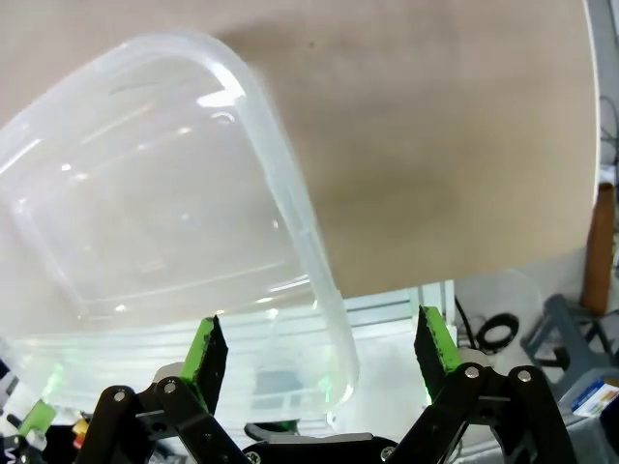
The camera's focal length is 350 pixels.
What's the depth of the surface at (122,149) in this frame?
21.7 centimetres
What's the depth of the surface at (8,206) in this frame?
25.6 centimetres
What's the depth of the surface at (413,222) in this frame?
22.8 centimetres
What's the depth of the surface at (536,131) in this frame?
18.6 centimetres
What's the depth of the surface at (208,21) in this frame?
17.0 centimetres
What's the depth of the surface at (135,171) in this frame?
22.6 centimetres
